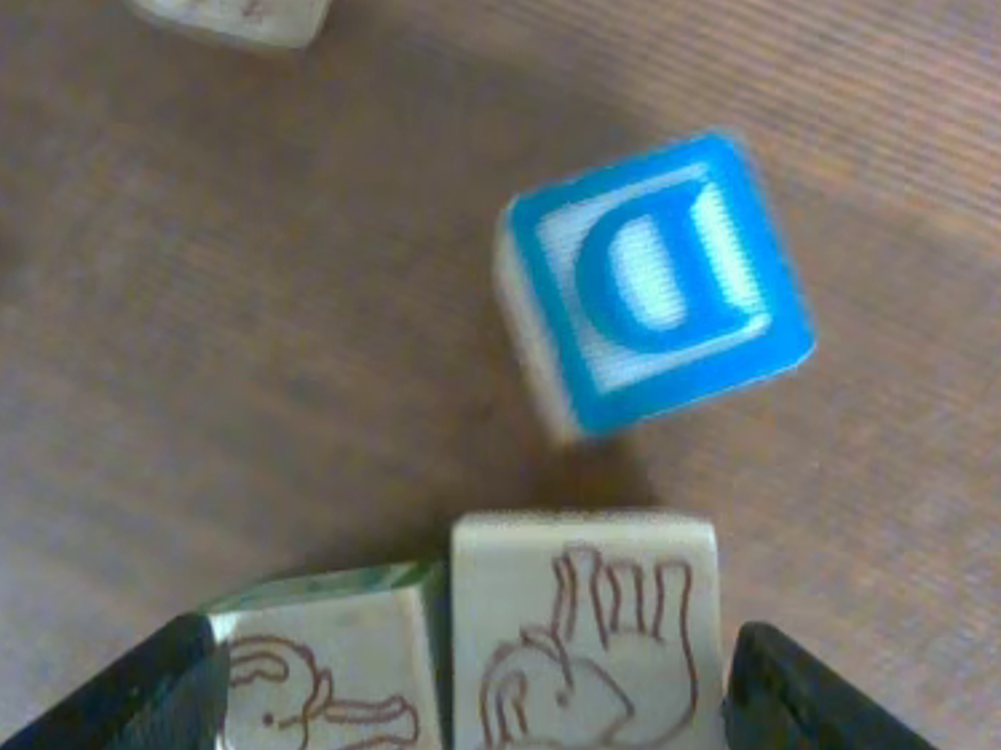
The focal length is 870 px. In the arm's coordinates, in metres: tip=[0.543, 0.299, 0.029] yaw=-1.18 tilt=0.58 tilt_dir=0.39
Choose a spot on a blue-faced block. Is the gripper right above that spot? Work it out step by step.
Blue-faced block: at (657, 317)
Going straight down, the gripper lands at: (467, 661)
Gap right in the image ~ 0.022 m
Gap up in the image ~ 0.038 m
Image right, in the arm's axes = (cos(yaw), sin(yaw)) = (cos(-1.18), sin(-1.18)) = (0.381, -0.925)
Image up, in the arm's axes = (-sin(yaw), cos(yaw)) = (0.925, 0.381)
Move = gap right * image right + gap up * image up = 0.022 * (0.381, -0.925) + 0.038 * (0.925, 0.381) = (0.044, -0.006) m
New position = tip + move = (0.543, 0.299) + (0.044, -0.006) = (0.587, 0.293) m
Distance to move = sqrt(0.044**2 + (-0.006)**2) = 0.044 m
Lined up (within 0.02 m)? 0.044 >= 0.02, so no
